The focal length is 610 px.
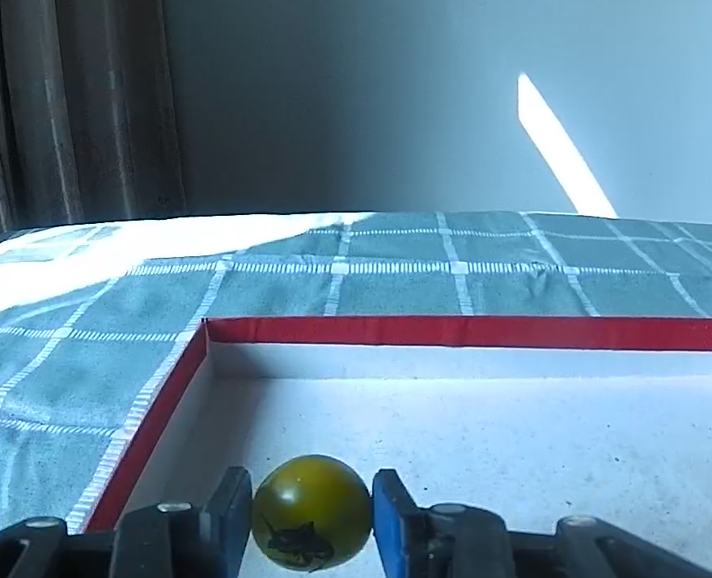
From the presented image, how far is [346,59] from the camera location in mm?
1108

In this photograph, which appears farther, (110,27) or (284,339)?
(110,27)

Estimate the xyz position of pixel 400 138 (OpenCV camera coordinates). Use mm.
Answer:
(88, -289, 1134)

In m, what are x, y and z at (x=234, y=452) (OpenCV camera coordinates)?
(-0.054, 0.072, 0.258)

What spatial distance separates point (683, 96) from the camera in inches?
36.44

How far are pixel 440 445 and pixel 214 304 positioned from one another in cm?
21.3

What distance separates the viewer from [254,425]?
277 mm

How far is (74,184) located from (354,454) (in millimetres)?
865

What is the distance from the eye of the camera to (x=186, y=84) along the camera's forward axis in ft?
3.978

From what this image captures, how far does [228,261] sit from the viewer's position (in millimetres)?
469

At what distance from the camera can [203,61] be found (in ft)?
3.882

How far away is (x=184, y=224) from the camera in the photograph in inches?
23.55

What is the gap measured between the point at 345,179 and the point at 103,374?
3.024 feet

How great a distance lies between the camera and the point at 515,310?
395 mm

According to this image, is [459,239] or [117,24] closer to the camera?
[459,239]

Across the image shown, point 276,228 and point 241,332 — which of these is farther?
point 276,228

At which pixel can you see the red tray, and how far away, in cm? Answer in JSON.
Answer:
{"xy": [460, 331], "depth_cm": 30.9}

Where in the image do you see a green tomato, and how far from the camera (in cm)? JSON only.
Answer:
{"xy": [311, 511], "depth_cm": 13.9}

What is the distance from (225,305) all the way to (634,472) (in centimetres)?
28.2
